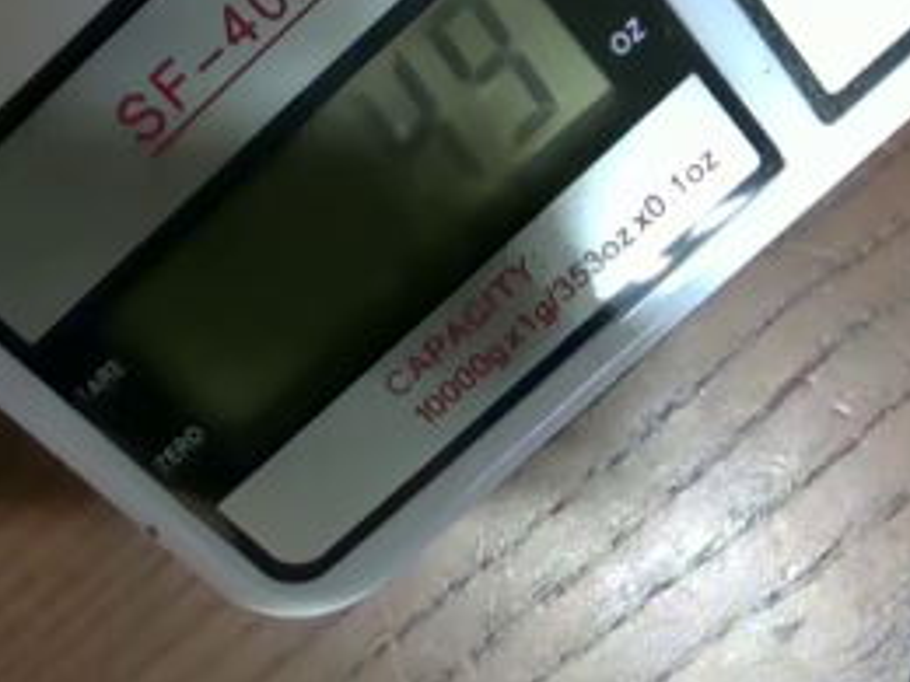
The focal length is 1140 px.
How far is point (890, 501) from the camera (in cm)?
14.2
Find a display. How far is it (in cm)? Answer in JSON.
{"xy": [407, 176], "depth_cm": 10.9}
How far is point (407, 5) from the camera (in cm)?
10.4
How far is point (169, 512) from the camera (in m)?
0.115
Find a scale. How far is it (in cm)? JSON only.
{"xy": [288, 33], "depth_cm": 10.3}
